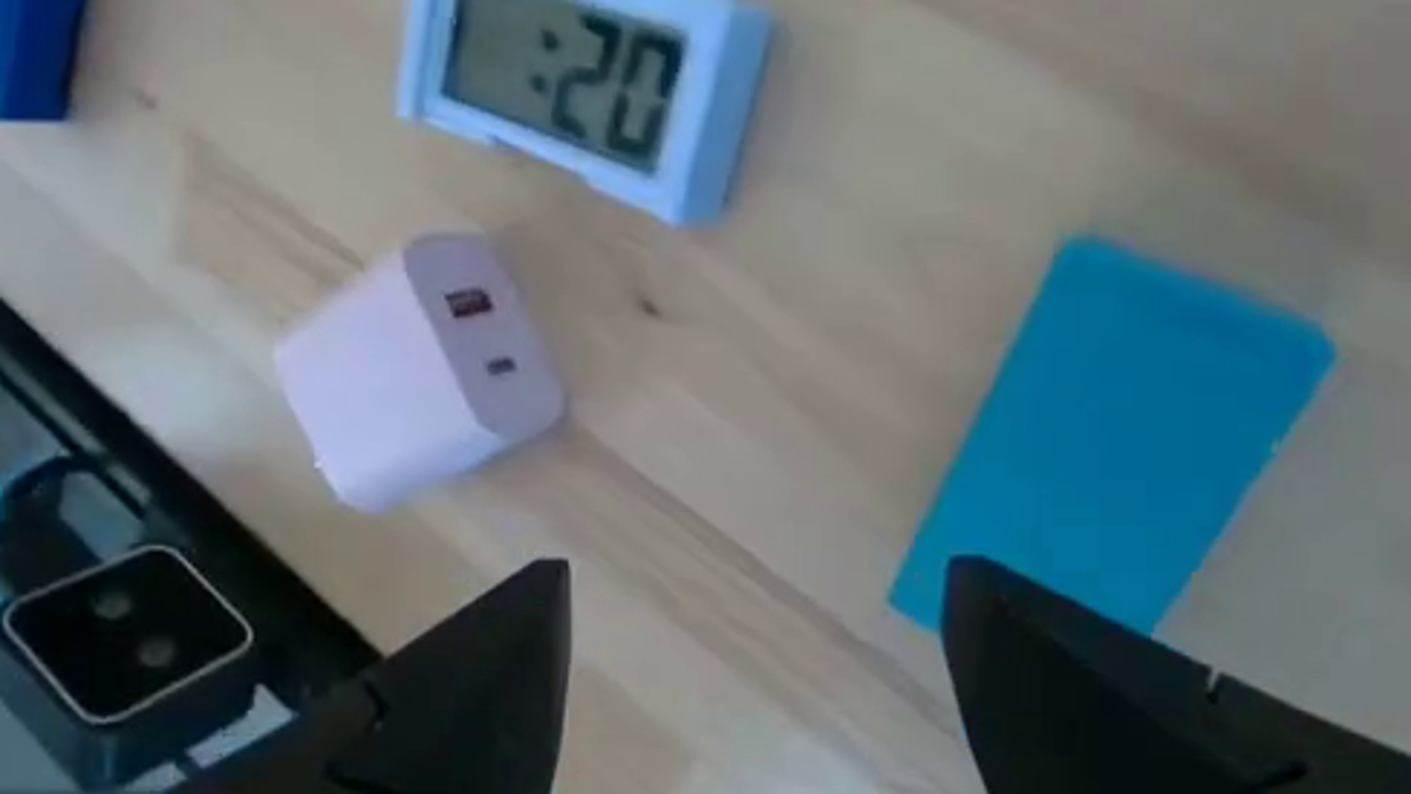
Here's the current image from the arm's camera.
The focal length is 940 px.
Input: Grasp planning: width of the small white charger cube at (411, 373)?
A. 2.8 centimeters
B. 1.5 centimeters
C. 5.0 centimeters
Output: C. 5.0 centimeters
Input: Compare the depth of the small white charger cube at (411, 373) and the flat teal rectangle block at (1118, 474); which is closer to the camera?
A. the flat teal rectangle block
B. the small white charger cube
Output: A. the flat teal rectangle block
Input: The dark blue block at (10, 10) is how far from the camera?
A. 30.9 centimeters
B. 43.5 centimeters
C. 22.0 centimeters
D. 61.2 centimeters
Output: C. 22.0 centimeters
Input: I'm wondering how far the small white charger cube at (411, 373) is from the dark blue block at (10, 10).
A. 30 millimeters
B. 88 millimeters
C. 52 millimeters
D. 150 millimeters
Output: D. 150 millimeters
